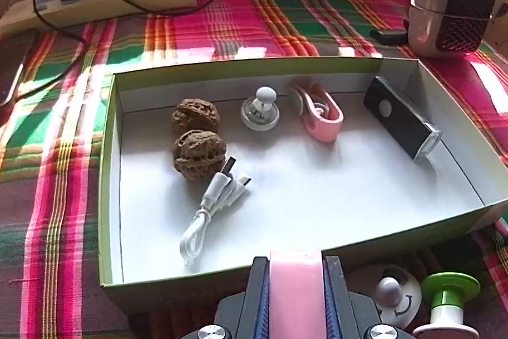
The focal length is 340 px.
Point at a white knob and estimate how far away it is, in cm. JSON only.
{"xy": [261, 111], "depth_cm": 21.6}
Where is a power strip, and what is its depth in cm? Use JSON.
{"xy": [100, 2], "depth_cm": 30.2}
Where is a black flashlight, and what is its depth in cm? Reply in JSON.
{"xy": [403, 125], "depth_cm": 23.8}
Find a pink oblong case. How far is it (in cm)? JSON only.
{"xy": [296, 320], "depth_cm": 9.5}
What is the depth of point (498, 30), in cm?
64.6
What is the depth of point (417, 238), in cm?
17.0
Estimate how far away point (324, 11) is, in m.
0.39
